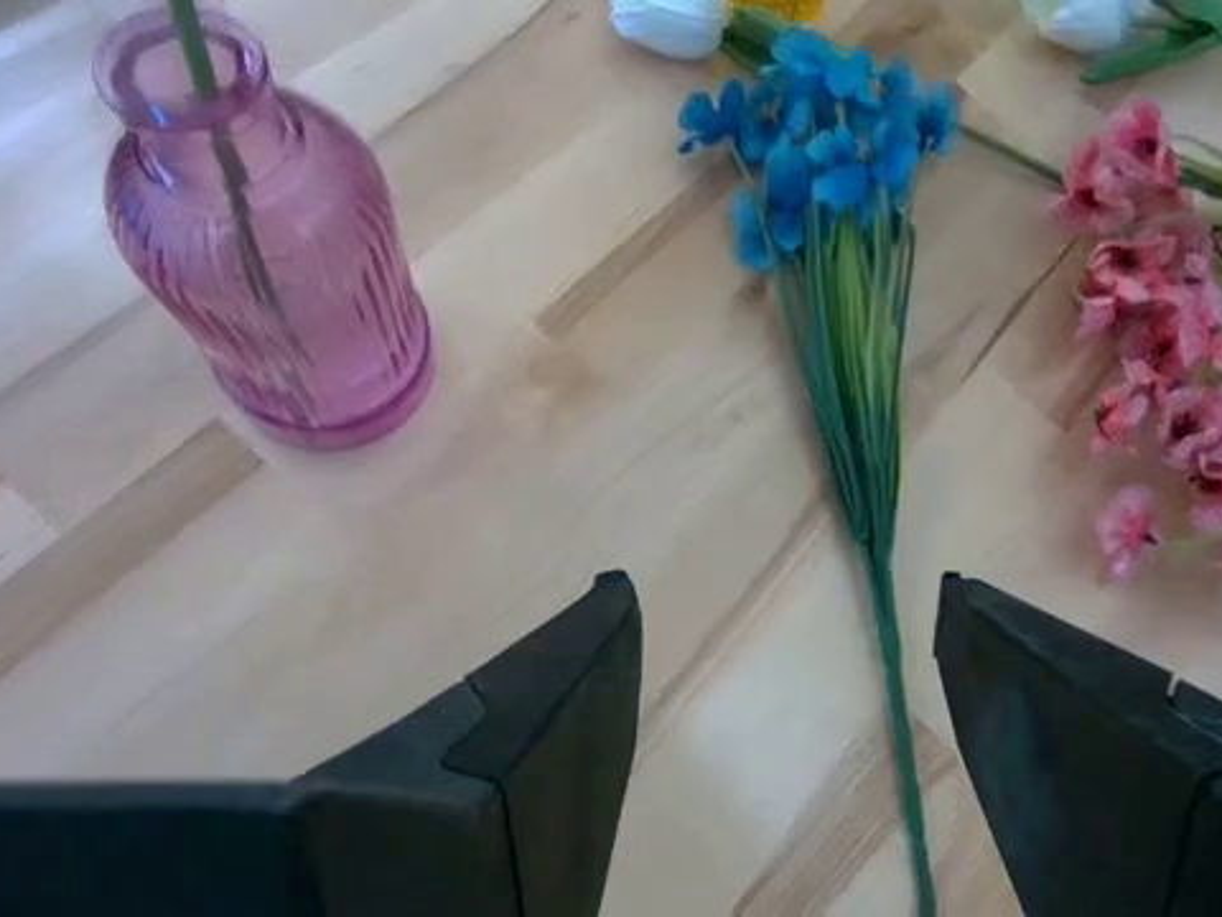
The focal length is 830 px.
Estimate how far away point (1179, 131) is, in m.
0.39
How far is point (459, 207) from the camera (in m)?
0.30
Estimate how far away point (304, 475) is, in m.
0.26
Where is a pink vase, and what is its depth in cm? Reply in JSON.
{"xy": [268, 255], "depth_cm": 18.3}
